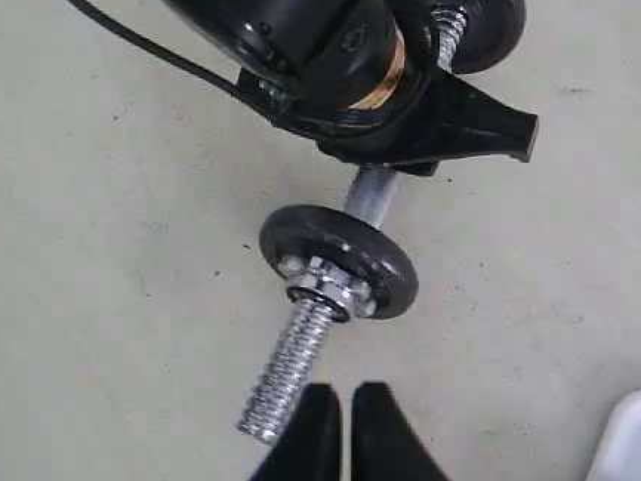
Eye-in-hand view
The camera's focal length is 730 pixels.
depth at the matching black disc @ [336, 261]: 32.3 cm
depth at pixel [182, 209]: 45.9 cm
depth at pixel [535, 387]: 43.5 cm
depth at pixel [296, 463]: 8.9 cm
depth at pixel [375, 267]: 32.1 cm
